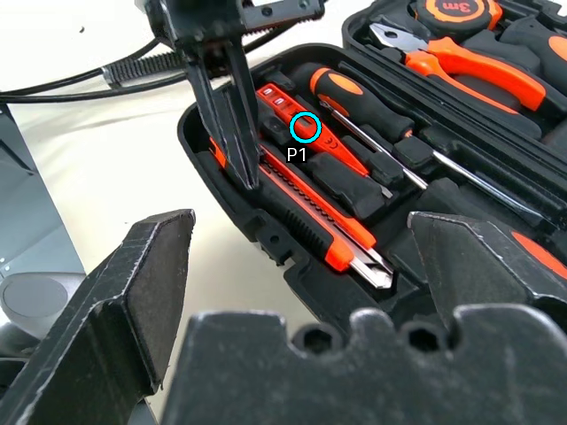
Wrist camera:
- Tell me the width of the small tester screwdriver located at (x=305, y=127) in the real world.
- Approx. 0.018 m
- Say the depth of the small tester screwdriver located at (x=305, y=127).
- Approx. 0.225 m
